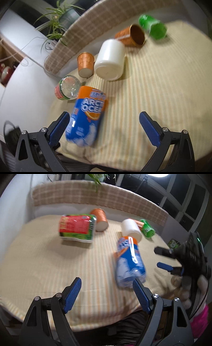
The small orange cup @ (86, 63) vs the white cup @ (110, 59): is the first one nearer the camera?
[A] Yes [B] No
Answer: [B] No
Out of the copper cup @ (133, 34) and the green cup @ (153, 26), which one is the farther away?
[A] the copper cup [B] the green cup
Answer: [A] the copper cup
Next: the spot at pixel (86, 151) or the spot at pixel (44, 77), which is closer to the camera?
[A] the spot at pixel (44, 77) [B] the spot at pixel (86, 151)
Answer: [B] the spot at pixel (86, 151)
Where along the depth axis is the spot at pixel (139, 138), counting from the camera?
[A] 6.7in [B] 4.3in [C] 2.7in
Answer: [B] 4.3in
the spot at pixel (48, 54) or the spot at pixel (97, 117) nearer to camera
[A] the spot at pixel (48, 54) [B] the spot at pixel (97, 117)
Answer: [B] the spot at pixel (97, 117)
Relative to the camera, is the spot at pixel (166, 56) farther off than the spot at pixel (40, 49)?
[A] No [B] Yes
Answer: [A] No
